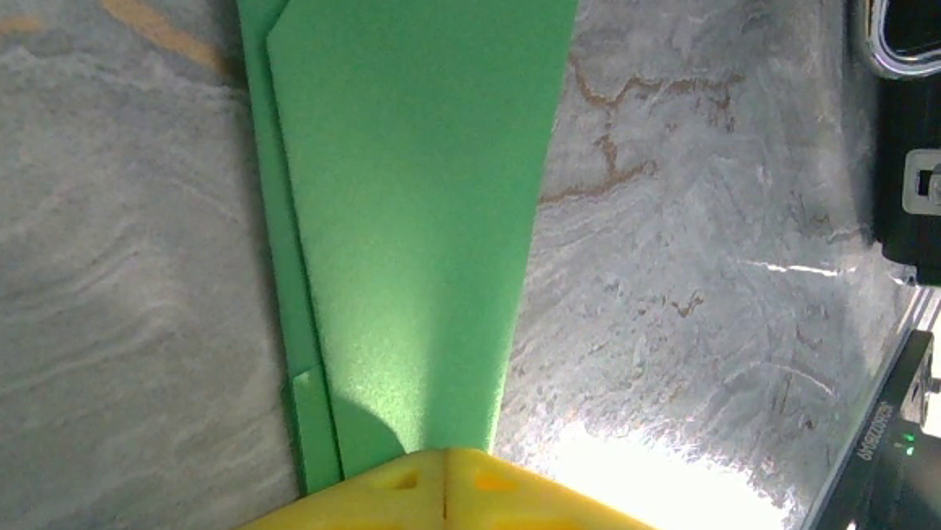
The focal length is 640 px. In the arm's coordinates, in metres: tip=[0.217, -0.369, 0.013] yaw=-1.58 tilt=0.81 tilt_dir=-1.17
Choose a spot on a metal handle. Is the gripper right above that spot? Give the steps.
Metal handle: pixel (893, 64)
Where the gripper would land: (425, 479)
Offset right in the picture ~ 0.194 m
Offset up in the picture ~ 0.076 m
Picture right, in the arm's axes = (cos(yaw), sin(yaw)) = (cos(-1.58), sin(-1.58)) = (-0.009, -1.000)
Picture up, in the arm's axes = (-sin(yaw), cos(yaw)) = (1.000, -0.009)
Move = offset right * picture right + offset up * picture up = 0.194 * (-0.009, -1.000) + 0.076 * (1.000, -0.009) = (0.074, -0.195) m
Target = tip + move = (0.217, -0.369) + (0.074, -0.195) = (0.291, -0.564) m
Length of the move = sqrt(0.074**2 + (-0.195)**2) = 0.209 m
Lined up (within 0.02 m)? 0.209 >= 0.02, so no
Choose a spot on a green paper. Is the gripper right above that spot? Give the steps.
Green paper: pixel (420, 36)
Where the gripper would land: (425, 479)
Offset right in the picture ~ -0.006 m
Offset up in the picture ~ 0.062 m
Picture right, in the arm's axes = (cos(yaw), sin(yaw)) = (cos(-1.58), sin(-1.58)) = (-0.009, -1.000)
Picture up, in the arm's axes = (-sin(yaw), cos(yaw)) = (1.000, -0.009)
Move = offset right * picture right + offset up * picture up = -0.006 * (-0.009, -1.000) + 0.062 * (1.000, -0.009) = (0.062, 0.005) m
Target = tip + move = (0.217, -0.369) + (0.062, 0.005) = (0.279, -0.364) m
Length of the move = sqrt(0.062**2 + 0.005**2) = 0.062 m
Lined up (within 0.02 m)? 0.062 >= 0.02, so no
